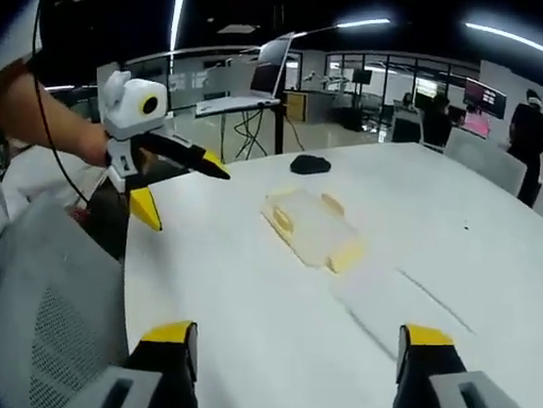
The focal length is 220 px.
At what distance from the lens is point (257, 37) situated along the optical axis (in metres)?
4.547

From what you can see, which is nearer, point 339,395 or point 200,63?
point 339,395

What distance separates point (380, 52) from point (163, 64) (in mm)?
5346

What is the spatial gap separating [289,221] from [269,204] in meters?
0.099

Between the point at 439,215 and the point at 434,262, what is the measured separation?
0.172m

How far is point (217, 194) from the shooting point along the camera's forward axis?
1.471 feet

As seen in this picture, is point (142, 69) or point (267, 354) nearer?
point (267, 354)

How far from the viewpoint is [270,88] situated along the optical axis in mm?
660

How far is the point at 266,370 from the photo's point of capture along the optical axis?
0.165 meters

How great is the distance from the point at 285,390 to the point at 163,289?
0.186 m

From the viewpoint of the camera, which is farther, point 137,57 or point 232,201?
point 137,57

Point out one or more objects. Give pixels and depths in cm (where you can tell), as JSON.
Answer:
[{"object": "laptop", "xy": [260, 79], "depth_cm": 75.7}, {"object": "grey mesh chair", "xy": [48, 296]}, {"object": "container", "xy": [311, 227], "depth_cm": 34.6}]

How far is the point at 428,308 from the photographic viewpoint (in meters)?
0.202

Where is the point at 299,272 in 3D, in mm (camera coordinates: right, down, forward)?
(34, 87, 272)

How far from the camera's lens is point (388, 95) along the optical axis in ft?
14.828

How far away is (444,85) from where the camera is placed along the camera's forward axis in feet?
11.370

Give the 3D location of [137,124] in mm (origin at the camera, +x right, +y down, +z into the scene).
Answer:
(-163, -96, 224)

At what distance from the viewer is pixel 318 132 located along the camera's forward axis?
4.057m
